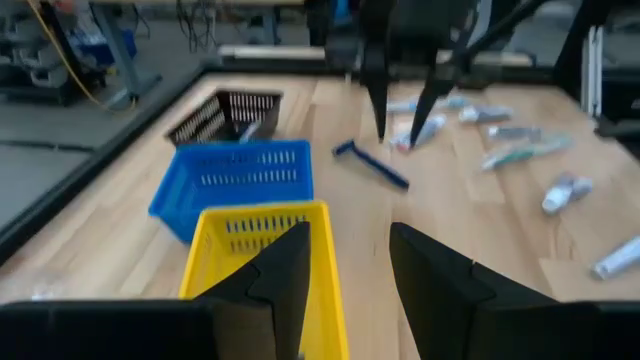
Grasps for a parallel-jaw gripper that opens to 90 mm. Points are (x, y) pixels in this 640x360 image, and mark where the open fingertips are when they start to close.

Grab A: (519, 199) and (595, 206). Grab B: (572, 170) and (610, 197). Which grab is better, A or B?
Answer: A

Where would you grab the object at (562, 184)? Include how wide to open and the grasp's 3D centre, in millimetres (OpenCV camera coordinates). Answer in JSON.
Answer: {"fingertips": [[532, 184], [589, 214]], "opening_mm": 64, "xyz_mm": [275, 19, 372]}

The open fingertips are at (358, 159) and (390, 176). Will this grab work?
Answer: No

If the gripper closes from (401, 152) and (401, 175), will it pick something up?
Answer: No

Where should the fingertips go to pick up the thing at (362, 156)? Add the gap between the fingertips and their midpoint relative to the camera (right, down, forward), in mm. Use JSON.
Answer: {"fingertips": [[363, 176], [379, 157]], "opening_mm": 48, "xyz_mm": [64, -21, 427]}

